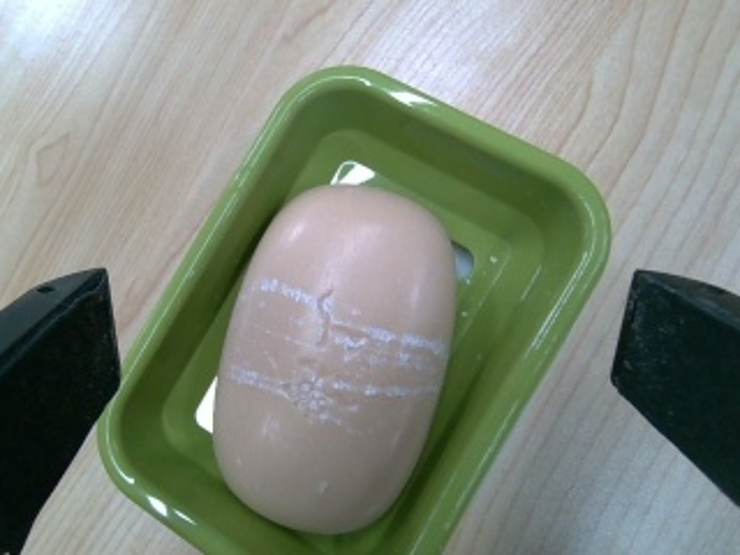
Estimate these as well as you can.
Query: So how long's the pale oval soap bar near column 334, row 361 (cm)? Just the number.
Result: 8.9
Query: At what distance from the camera does the pale oval soap bar near column 334, row 361 appear (cm)? Just the number.
Result: 12.2
Query: Is the pale oval soap bar near column 334, row 361 small enough across to fit a 3 centimeters opening?
Result: no
Query: Quick check: how far is the pale oval soap bar near column 334, row 361 from the green plastic dish near column 357, row 130 (cm)? Just the number.
Result: 6.8
